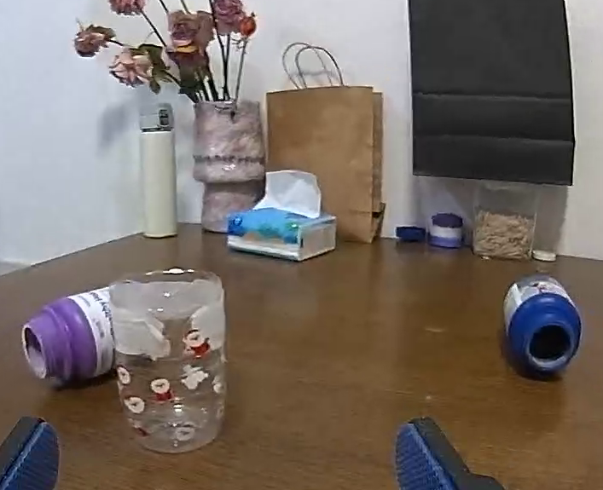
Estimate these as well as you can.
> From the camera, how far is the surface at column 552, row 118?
About 679 mm.
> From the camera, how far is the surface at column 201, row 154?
About 914 mm.
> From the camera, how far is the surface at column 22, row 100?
About 1207 mm.
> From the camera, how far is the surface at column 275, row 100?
About 932 mm.
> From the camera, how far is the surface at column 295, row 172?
About 777 mm.
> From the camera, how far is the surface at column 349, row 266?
About 720 mm.
